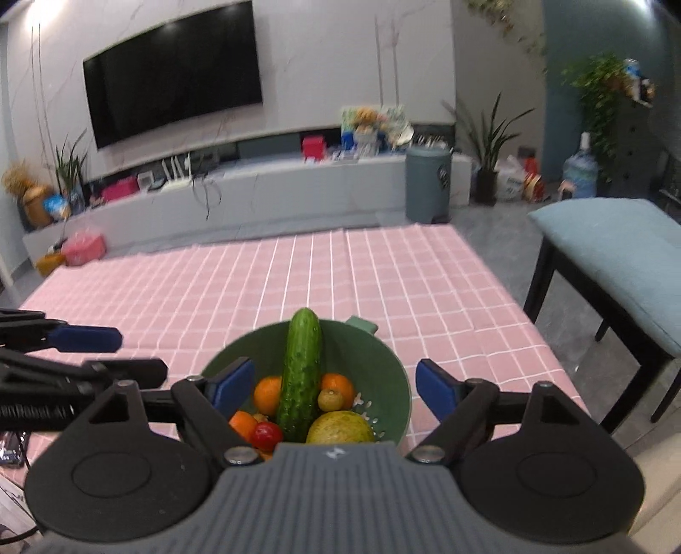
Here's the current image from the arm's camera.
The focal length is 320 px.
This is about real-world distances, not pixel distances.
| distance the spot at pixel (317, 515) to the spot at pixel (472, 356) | 37.1 centimeters. |
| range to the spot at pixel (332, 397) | 27.2 centimeters. |
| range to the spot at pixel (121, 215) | 167.9 centimeters. |
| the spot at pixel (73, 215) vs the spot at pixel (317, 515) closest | The spot at pixel (317, 515). |
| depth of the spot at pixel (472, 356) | 36.5 centimeters. |
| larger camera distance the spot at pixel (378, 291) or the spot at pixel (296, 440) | The spot at pixel (378, 291). |
